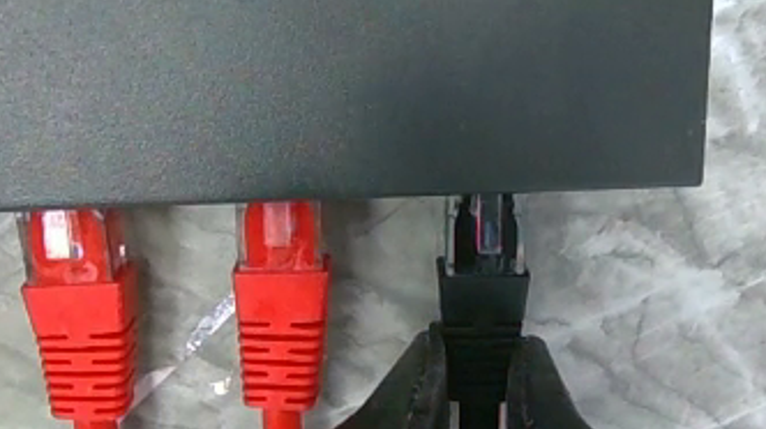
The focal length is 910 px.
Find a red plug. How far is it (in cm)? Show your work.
Position in the image: (280, 282)
Opposite edges: (241, 336), (324, 336)
Size in the image = 324 - 241 = 83 px
True size ~ 1.2 cm
Distance from the camera = focal length * true size / size in the image = 910 * 1.2 / 83 = 13.2 cm
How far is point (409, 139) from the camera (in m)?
0.119
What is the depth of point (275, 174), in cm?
11.7
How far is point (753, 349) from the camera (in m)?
0.161
